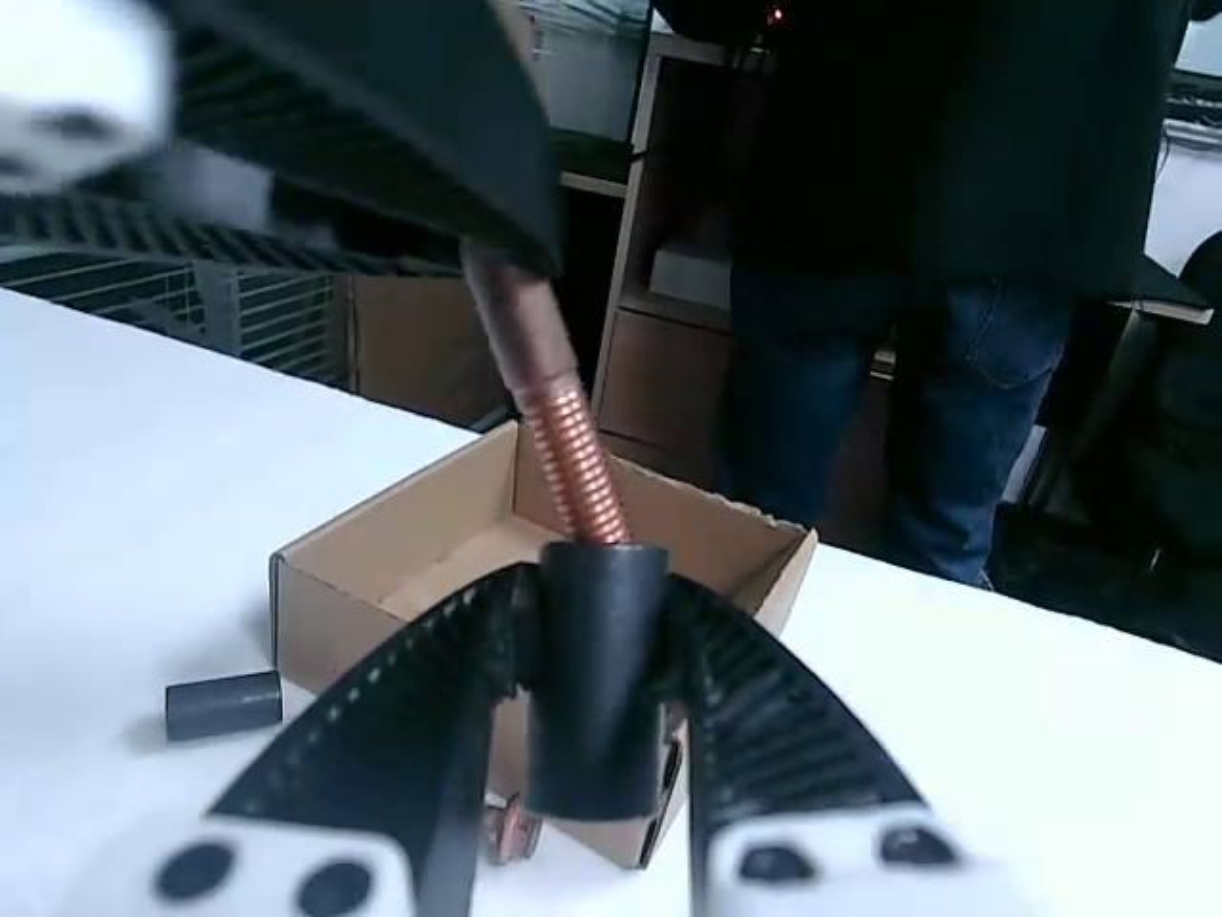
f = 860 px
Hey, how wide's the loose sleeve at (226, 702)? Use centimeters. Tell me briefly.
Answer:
Edge to edge, the loose sleeve at (226, 702) spans 1.8cm.
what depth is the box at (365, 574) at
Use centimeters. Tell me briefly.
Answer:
The box at (365, 574) is at a depth of 33.3cm.
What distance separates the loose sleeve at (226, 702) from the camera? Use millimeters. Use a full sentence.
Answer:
The distance from the camera to the loose sleeve at (226, 702) is 278mm.
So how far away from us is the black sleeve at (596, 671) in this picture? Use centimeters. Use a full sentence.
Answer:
Relative to the camera, the black sleeve at (596, 671) sits at a depth of 12.4cm.
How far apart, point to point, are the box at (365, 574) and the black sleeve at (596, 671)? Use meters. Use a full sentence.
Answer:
In the real scene, the box at (365, 574) and the black sleeve at (596, 671) are separated by 0.230m, point to point.
